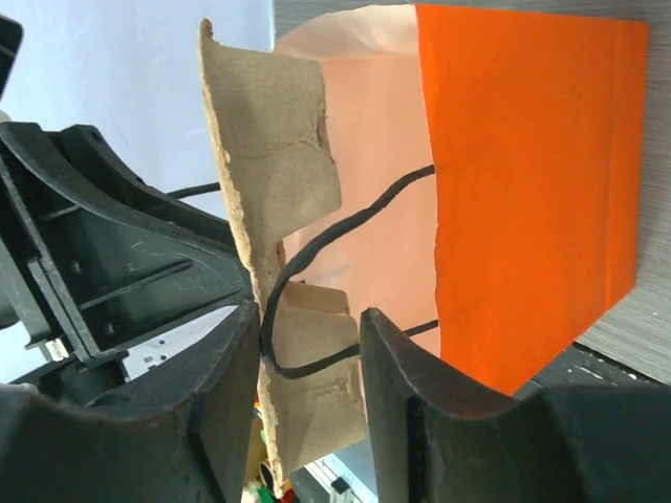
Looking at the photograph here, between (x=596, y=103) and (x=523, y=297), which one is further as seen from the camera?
(x=596, y=103)

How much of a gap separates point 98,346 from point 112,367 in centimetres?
31.3

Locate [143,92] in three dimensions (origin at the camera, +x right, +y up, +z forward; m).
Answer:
(-0.281, 0.232, 0.651)

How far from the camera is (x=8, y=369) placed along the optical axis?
0.632 m

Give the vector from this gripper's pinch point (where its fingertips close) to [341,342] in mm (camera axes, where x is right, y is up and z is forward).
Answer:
(11, -19, 48)

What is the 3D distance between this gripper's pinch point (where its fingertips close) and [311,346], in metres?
0.046

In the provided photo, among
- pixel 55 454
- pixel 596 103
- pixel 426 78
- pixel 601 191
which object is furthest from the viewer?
pixel 601 191

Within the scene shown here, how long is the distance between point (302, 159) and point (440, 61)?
0.235ft

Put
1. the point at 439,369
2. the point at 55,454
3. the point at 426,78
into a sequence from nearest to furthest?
1. the point at 55,454
2. the point at 439,369
3. the point at 426,78

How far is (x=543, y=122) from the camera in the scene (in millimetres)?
256

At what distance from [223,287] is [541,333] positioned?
0.669 feet

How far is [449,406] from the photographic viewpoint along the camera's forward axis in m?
0.068

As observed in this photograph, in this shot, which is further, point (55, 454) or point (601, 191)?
point (601, 191)

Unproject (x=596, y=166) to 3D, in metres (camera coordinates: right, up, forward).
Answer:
(0.175, 0.058, 0.311)

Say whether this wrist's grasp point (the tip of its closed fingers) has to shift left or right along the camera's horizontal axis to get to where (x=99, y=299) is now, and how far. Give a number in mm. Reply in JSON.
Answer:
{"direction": "left", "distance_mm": 90}

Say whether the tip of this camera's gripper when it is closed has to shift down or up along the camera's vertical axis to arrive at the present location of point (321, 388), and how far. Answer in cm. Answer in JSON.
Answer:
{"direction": "down", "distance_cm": 3.9}

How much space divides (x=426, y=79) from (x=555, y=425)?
177mm

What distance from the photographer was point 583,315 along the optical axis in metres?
0.328

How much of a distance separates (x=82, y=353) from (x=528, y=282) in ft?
0.777

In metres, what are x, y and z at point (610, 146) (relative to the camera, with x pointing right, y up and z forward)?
(0.192, 0.074, 0.323)

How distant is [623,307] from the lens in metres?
0.403

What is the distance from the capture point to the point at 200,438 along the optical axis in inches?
2.74

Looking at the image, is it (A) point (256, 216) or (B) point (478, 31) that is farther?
(B) point (478, 31)

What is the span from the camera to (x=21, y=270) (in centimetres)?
17.6

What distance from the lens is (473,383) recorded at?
8.4 centimetres

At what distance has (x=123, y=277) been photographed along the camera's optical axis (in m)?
0.191

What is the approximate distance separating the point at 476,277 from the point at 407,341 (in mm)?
138
